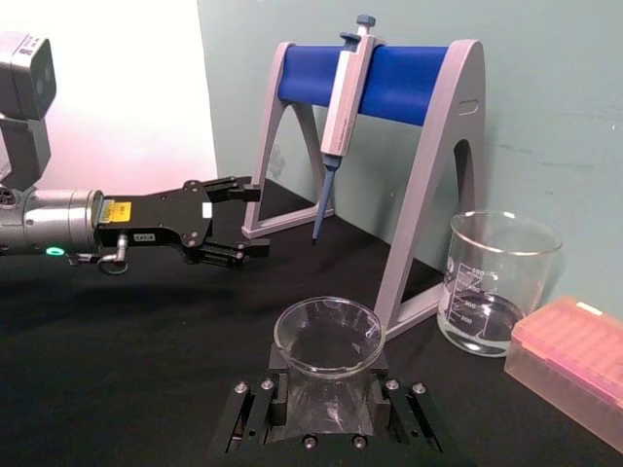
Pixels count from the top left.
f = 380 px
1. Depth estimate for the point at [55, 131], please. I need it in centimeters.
About 87.1 centimeters.
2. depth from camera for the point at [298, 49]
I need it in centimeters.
It's about 48.7 centimeters away.
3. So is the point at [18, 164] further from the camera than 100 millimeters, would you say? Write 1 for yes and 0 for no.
1
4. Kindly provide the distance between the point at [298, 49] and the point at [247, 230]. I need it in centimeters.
I get 26.2 centimeters.
